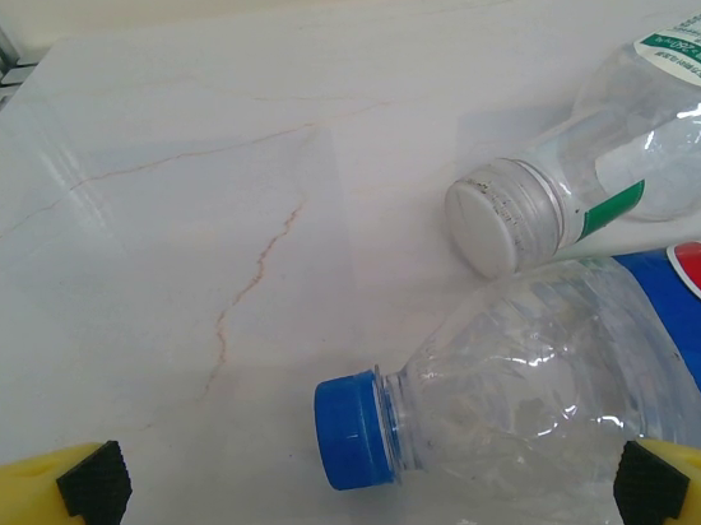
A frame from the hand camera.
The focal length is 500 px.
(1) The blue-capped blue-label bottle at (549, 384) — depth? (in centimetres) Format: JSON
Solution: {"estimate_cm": 12.9}
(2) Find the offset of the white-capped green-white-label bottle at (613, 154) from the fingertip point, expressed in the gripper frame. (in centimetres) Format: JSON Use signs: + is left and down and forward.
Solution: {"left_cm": -8.4, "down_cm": -3.8, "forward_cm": 10.1}
